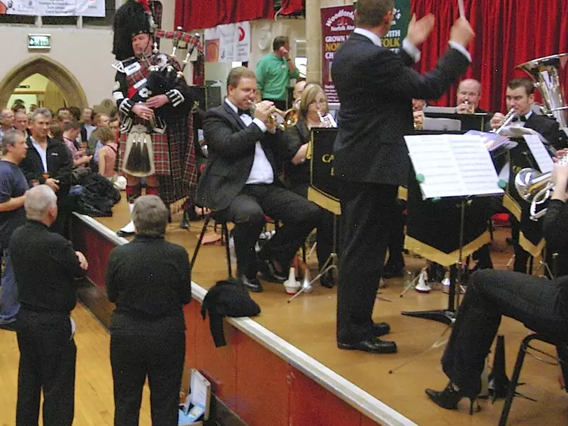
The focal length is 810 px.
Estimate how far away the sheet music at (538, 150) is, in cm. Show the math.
Edges: (530, 133), (550, 172)
True size ≈ 20.1 cm
Size in pixels = √((550 - 530)² + (172 - 133)²) = 44 px
Depth = focal length × true size / size in pixels = 810 × 20.1 / 44 = 370.0 cm
